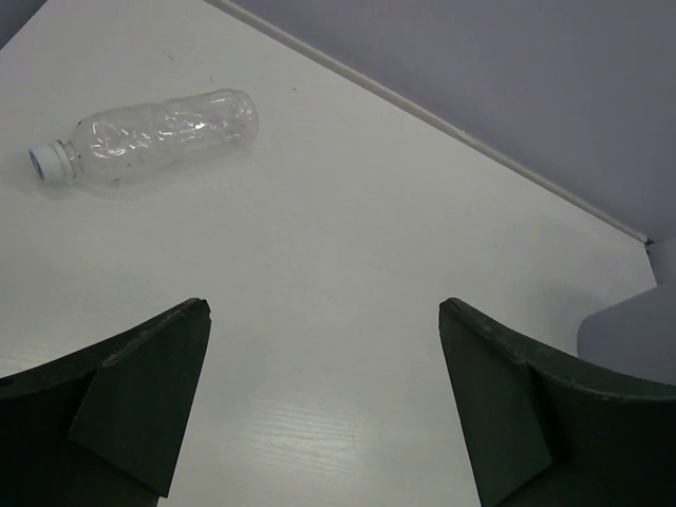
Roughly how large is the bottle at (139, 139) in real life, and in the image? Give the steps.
Physical size ≈ 21.0 cm
Edge pixels: (33, 166), (256, 111)
Size in pixels = sqrt((256 - 33)^2 + (166 - 111)^2) = 230 px
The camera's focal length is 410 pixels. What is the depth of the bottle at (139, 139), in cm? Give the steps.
Depth = focal length * physical size / size in pixels = 410 * 21.0 / 230 = 37.4 cm
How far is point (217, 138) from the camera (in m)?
0.440
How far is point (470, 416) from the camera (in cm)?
11.9
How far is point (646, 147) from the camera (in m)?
0.719
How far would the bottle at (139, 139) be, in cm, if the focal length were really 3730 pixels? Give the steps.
Depth = focal length * physical size / size in pixels = 3730 * 21.0 / 230 = 340.6 cm
